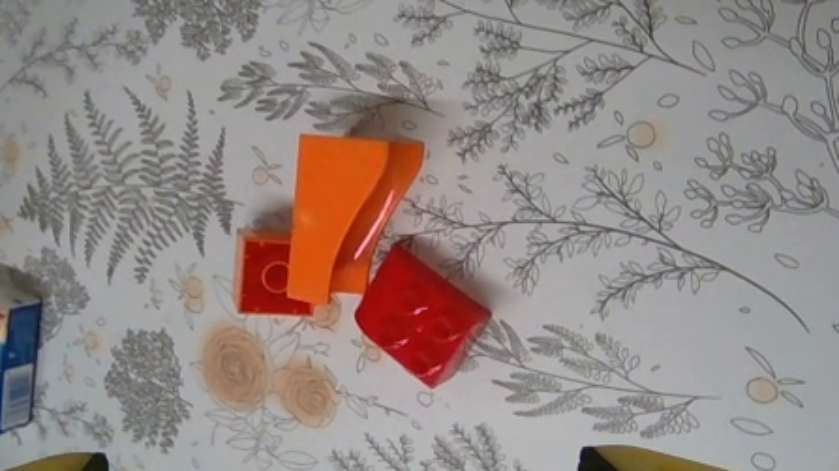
### After a horizontal flip of the picture, would the red square at (419, 310) sit further to the right or left than the orange square at (265, 274)?
left

### If the image were wrongly displayed as its mirror image, which way would one look from the orange square at (265, 274) to find the red square at (419, 310), right or left?
left

### Of the right or left border of the picture, which does the cloth at (671, 34) sit away from?
left

